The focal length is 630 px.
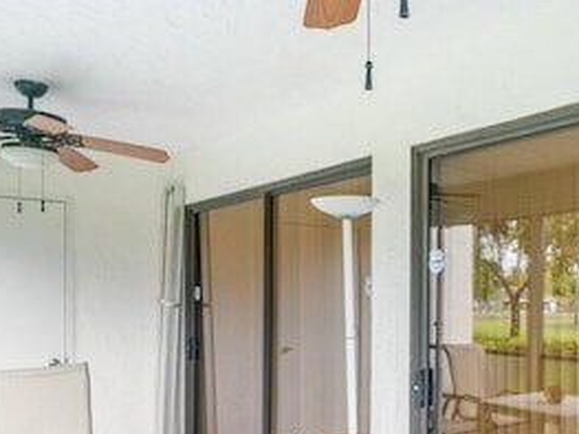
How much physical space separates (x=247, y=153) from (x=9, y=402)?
2049mm

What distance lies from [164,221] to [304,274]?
194 cm

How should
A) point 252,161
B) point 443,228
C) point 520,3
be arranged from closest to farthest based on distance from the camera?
point 520,3, point 443,228, point 252,161

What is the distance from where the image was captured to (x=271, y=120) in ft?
13.8

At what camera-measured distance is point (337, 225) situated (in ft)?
12.1

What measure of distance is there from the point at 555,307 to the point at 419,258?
2.47 ft

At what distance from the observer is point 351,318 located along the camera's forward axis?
304 cm

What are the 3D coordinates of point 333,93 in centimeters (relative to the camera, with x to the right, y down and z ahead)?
(27, -66, 358)

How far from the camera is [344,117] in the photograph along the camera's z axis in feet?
11.5

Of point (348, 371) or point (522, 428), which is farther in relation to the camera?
point (348, 371)

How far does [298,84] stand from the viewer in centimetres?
350

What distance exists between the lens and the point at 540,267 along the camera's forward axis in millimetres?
2339

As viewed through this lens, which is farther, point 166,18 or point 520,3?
point 166,18

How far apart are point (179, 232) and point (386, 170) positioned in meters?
2.53

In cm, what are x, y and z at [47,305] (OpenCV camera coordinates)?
(-168, 67, 509)

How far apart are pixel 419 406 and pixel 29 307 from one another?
3.27m

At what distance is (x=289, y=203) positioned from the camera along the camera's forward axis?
162 inches

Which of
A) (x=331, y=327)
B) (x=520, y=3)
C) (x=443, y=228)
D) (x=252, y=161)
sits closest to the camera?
(x=520, y=3)

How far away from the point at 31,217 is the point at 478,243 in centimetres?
360

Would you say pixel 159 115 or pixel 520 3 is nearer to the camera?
pixel 520 3

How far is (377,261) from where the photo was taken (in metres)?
3.17

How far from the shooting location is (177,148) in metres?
5.21

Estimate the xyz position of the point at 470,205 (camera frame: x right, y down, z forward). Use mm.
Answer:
(791, -53, 2690)
